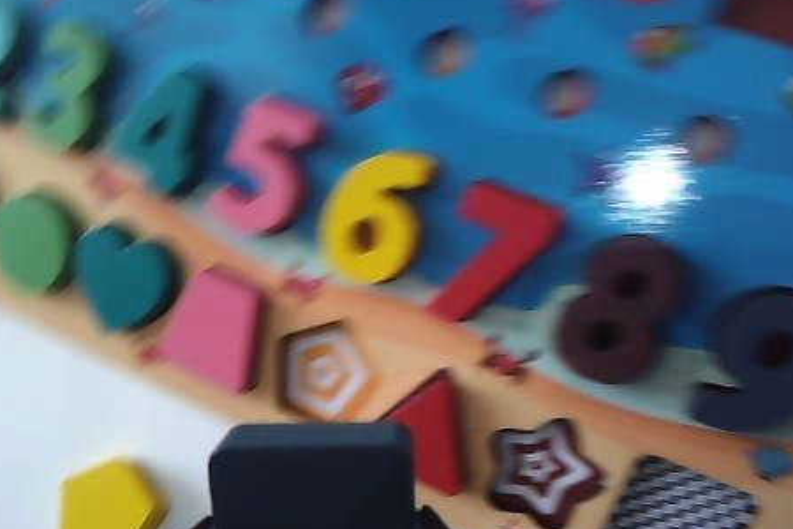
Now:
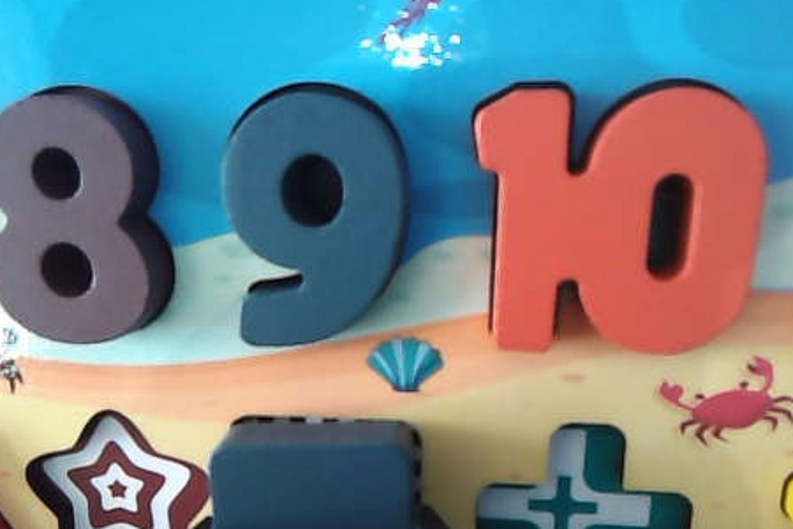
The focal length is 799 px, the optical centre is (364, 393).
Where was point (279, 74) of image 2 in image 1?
[780, 278]
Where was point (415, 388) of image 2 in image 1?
[767, 478]
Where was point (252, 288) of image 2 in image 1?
[705, 386]
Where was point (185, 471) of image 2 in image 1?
[590, 471]
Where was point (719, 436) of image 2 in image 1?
out of view
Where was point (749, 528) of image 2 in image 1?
out of view
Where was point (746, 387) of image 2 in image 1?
out of view
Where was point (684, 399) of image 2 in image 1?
out of view
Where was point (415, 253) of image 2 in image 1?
out of view
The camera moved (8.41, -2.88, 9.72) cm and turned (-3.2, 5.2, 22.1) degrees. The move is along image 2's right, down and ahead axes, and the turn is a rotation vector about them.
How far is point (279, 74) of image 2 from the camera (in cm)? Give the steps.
Match in image 1: (780, 278)
Lens distortion: small
Corrected for the turn = (780, 278) rotated by (3.2, -5.2, -22.1) degrees = (620, 107)
Shift in x = 620 - 279 = 341 px
Pixels from centre = 620 - 364 = 256 px
Depth = (focal length * move right - pixels from centre * move ahead) / shift = (799 * 8.41 - 256 * 9.72) / 341 = (6719.59 - 2488.32) / 341 = 4231.27 / 341 = 12.4 cm
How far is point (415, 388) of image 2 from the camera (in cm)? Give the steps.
Match in image 1: (767, 478)
Lens distortion: small
Corrected for the turn = (767, 478) rotated by (3.2, -5.2, -22.1) degrees = (676, 294)
Shift in x = 676 - 415 = 261 px
Pixels from centre = 676 - 364 = 312 px
Depth = (focal length * move right - pixels from centre * move ahead) / shift = (799 * 8.41 - 312 * 9.72) / 261 = (6719.59 - 3032.64) / 261 = 3686.95 / 261 = 14.1 cm
